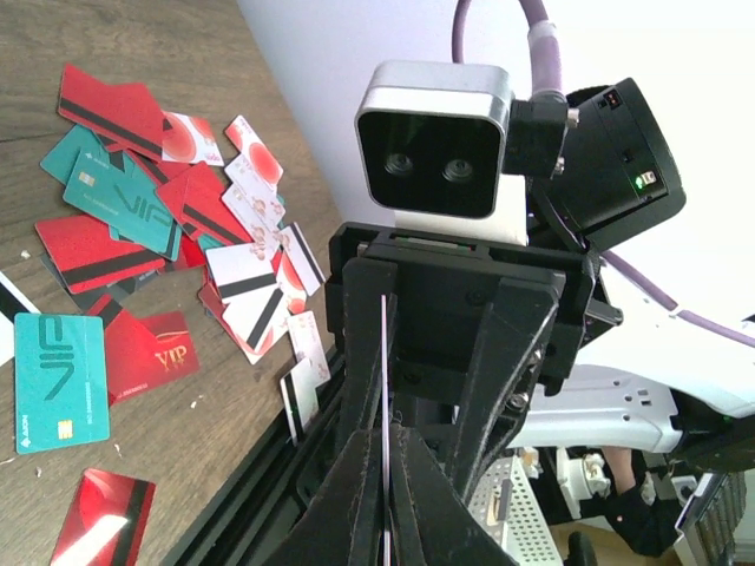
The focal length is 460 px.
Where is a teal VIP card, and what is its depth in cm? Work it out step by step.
Location: (61, 377)
Edges: (61, 314), (62, 445)
Apparent span = √((62 - 61)² + (445 - 314)²) = 131 px
True span ≈ 8.5 cm
Distance from the camera = focal length · true span / apparent span = 460 · 8.5 / 131 = 29.8 cm
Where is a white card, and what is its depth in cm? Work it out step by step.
Location: (240, 271)
Edges: (234, 246), (247, 294)
Apparent span = √((247 - 234)² + (294 - 246)²) = 50 px
True span ≈ 5.0 cm
Distance from the camera = focal length · true span / apparent span = 460 · 5.0 / 50 = 46.0 cm
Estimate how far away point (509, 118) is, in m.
0.125
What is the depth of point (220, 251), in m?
0.451
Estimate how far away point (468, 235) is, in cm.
19.1
